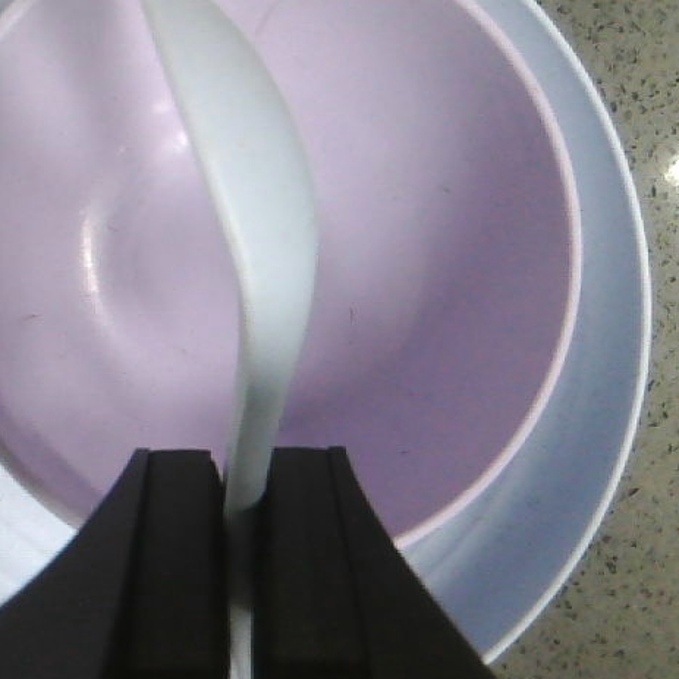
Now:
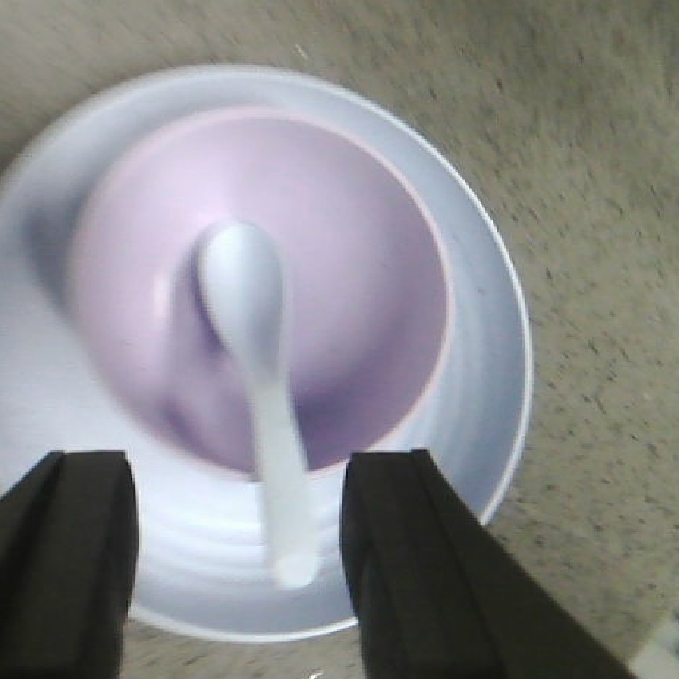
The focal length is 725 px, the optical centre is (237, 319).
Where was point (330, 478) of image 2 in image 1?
hidden
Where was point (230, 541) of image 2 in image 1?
hidden
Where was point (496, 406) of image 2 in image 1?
[590, 397]
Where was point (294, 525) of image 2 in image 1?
hidden
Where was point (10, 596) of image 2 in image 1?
on the gripper
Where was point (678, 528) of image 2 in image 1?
out of view
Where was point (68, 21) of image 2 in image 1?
out of view
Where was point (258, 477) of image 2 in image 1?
hidden
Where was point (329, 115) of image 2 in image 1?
out of view
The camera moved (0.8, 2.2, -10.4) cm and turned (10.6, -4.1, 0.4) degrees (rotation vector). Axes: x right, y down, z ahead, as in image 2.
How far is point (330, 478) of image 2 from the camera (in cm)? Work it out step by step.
Match in image 1: hidden, so can't triangulate
Depth by eye ≈ 29.2 cm
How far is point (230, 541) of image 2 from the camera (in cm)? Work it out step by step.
Match in image 1: hidden, so can't triangulate
Depth by eye ≈ 28.8 cm
